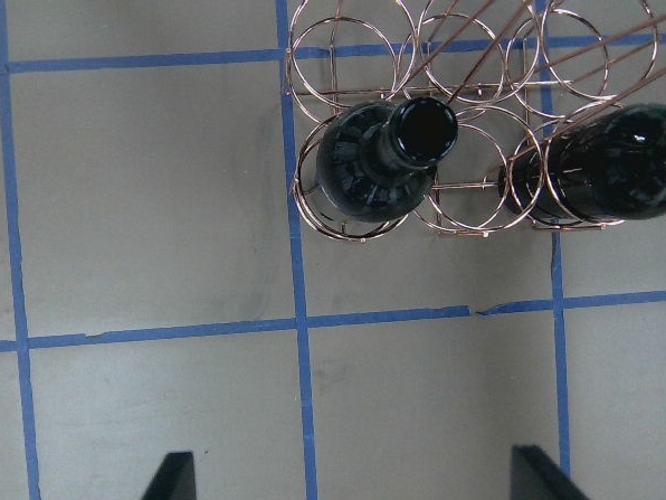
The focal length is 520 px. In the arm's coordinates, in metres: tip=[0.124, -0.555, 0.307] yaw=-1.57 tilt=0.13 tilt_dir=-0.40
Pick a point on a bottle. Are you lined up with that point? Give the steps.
Bottle: at (373, 161)
Spot straight below the gripper: (309, 343)
Gap right in the picture ≈ 0.027 m
Gap up in the picture ≈ 0.116 m
Picture right, in the arm's axes = (cos(yaw), sin(yaw)) = (cos(-1.57), sin(-1.57)) = (0.001, -1.000)
Picture up, in the arm's axes = (-sin(yaw), cos(yaw)) = (1.000, 0.001)
Move = gap right * picture right + gap up * picture up = 0.027 * (0.001, -1.000) + 0.116 * (1.000, 0.001) = (0.116, -0.027) m
Target = tip + move = (0.124, -0.555) + (0.116, -0.027) = (0.240, -0.582) m
Distance to move = sqrt(0.116^2 + (-0.027)^2) = 0.119 m
Lined up (within 0.02 m)? 0.119 >= 0.02, so no
